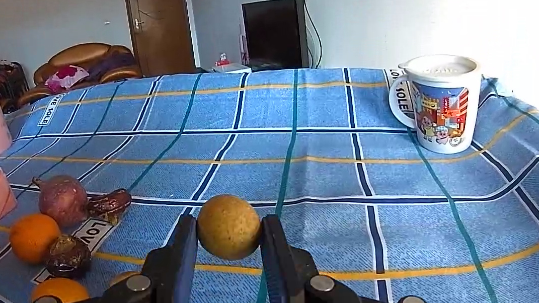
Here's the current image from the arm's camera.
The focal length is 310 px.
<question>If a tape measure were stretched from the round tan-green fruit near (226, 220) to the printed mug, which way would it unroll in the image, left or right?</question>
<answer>right</answer>
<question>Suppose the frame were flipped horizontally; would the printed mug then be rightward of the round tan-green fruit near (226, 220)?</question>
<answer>no</answer>
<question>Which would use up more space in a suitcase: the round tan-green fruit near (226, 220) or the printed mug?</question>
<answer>the printed mug</answer>
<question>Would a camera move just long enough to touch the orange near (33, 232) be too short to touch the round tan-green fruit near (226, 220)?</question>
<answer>no</answer>
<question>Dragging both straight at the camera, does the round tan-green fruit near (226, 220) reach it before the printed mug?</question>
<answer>yes</answer>
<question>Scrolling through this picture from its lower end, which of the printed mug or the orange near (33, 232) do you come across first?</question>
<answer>the orange</answer>
